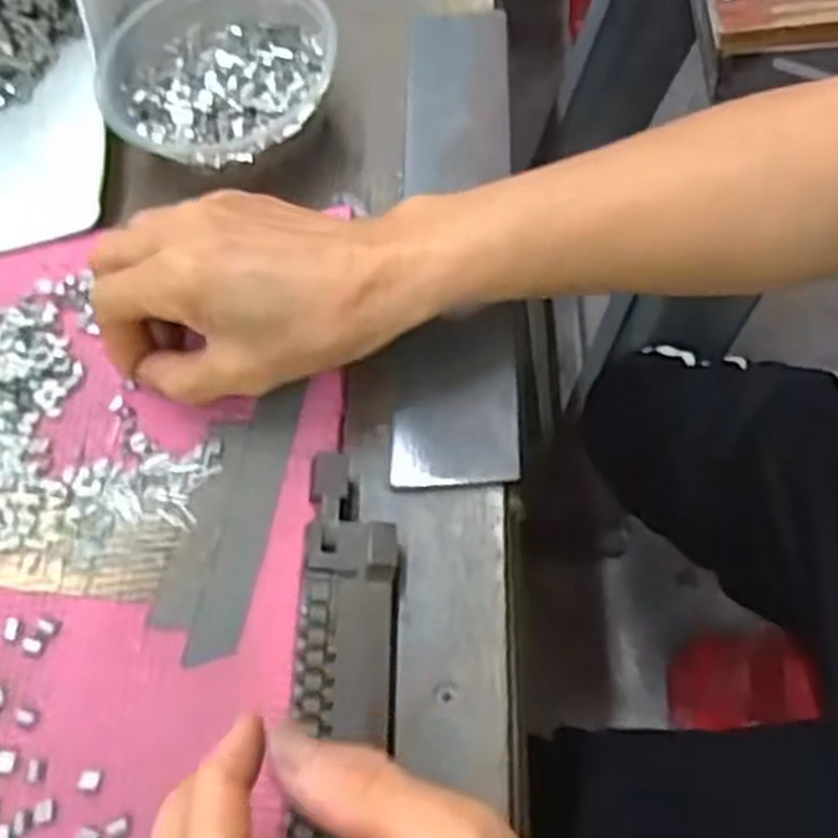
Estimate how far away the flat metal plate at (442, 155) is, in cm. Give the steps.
Opposite edges: (457, 13), (454, 489)
Physical span ≈ 21.2 cm
Span in pixels = sqrt((457 - 454)^2 + (489 - 13)^2) = 476 px
Focal length ≈ 940 px
Depth = focal length * physical span / span in pixels = 940 * 21.2 / 476 = 41.9 cm
